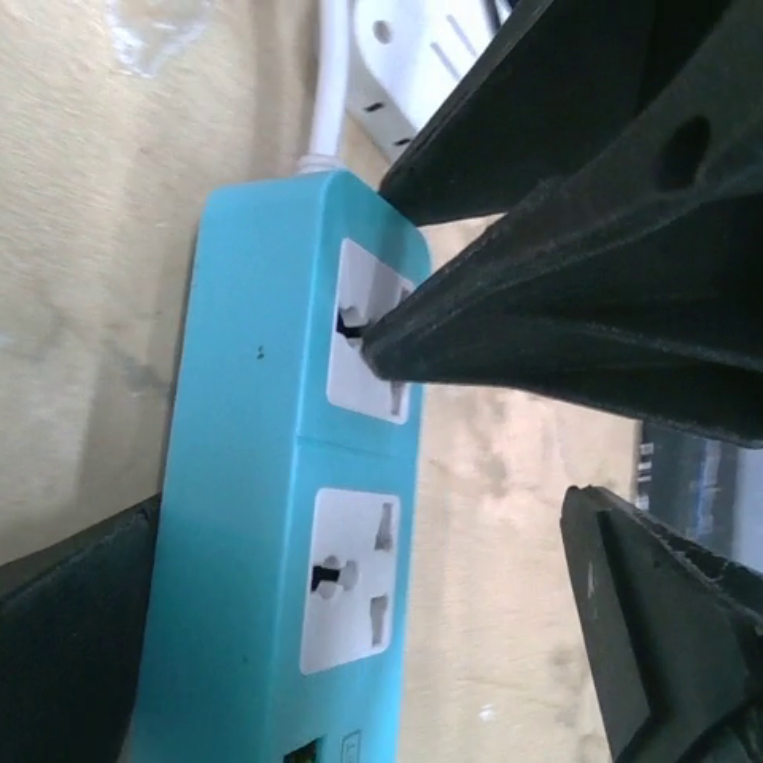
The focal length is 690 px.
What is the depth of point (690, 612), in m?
0.087
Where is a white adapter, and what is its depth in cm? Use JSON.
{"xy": [420, 38], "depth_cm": 18.4}
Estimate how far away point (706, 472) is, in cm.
36.0
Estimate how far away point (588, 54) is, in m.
0.123
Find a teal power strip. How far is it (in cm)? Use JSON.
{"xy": [271, 687], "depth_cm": 11.4}
